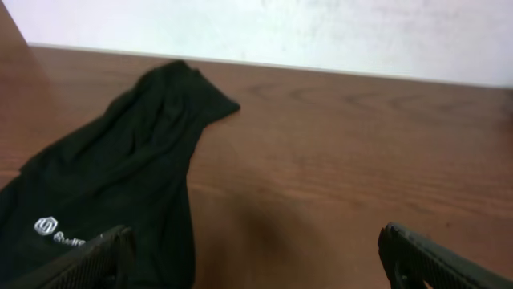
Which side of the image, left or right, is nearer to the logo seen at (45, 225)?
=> left
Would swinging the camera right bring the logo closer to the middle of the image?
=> no
